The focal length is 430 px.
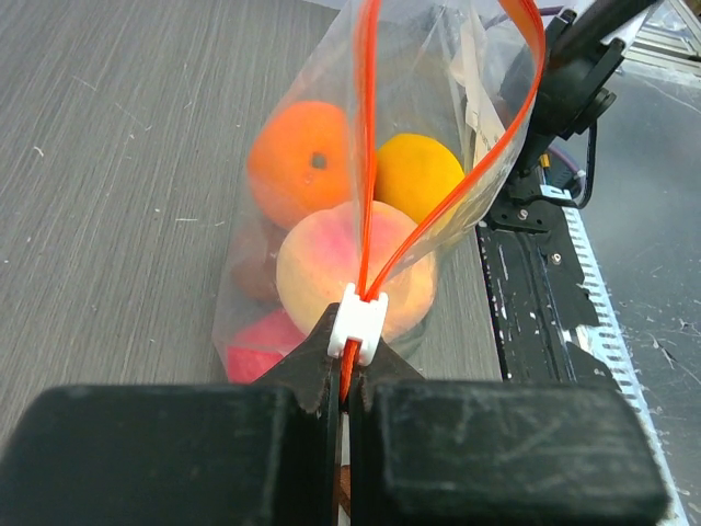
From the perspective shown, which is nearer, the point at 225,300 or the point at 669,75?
the point at 225,300

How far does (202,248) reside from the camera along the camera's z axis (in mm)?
345

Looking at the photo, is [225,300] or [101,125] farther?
[101,125]

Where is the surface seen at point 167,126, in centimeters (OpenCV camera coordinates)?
(-17.3, -13.0, 40.1)

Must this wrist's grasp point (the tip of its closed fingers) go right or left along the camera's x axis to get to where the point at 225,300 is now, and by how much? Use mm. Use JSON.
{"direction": "left", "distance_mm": 93}

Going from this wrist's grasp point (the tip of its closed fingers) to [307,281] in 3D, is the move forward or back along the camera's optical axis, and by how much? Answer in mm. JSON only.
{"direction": "forward", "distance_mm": 46}

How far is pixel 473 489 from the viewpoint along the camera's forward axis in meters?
0.030

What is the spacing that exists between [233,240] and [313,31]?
33.3 cm

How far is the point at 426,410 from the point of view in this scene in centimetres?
3.3

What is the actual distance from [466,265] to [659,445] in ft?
0.704

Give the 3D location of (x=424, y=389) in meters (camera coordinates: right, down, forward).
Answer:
(0.006, 0.010, 0.034)

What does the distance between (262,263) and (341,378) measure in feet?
0.861

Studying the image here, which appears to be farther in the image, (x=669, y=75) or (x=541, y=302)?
(x=669, y=75)

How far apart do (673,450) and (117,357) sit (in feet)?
1.434

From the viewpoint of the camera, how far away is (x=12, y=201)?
1.073 ft

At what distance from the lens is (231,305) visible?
32.4 centimetres

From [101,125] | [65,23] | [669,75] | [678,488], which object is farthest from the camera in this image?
[669,75]

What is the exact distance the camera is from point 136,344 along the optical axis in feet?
0.967

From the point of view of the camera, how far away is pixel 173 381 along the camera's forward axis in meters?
0.288

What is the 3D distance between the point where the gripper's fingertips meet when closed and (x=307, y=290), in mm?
48

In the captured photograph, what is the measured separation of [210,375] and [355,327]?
0.222 m

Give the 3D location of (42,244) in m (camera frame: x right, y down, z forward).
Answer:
(-0.229, -0.015, 0.315)

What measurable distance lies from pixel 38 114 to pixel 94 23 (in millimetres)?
146

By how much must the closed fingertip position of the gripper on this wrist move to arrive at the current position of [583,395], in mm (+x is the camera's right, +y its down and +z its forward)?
(21, -6, -115)

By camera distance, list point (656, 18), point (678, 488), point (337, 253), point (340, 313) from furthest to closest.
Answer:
1. point (656, 18)
2. point (678, 488)
3. point (337, 253)
4. point (340, 313)

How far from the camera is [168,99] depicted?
16.51 inches

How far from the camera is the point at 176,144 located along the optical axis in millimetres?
393
